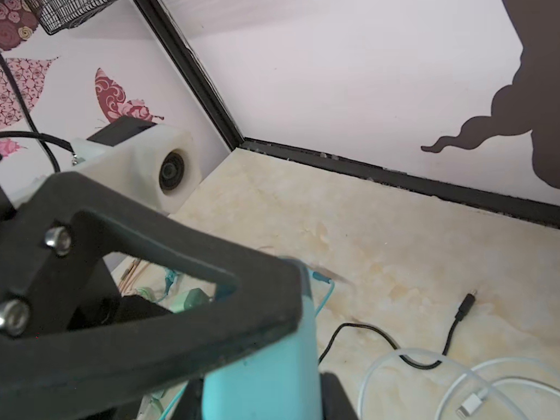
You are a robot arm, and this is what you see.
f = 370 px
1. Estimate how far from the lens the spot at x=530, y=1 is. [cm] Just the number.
28.4
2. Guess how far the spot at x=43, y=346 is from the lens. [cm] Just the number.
7.3
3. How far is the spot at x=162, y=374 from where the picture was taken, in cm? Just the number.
7.8
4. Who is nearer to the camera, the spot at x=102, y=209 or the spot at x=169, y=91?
spot at x=102, y=209
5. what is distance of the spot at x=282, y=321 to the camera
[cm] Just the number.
8.4
